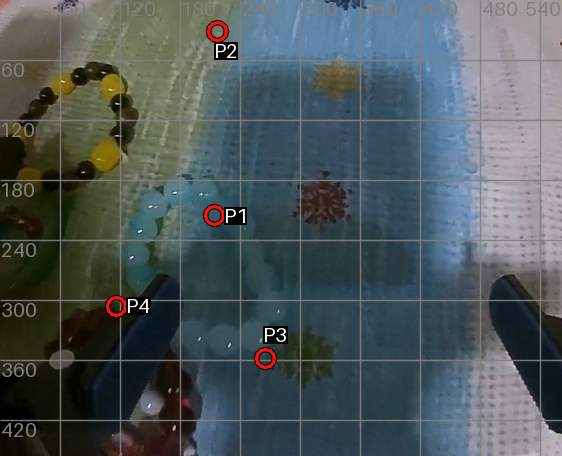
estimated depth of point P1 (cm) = 14.5
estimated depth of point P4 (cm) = 13.8
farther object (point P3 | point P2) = point P2
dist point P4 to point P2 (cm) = 14.1
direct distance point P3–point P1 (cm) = 5.7
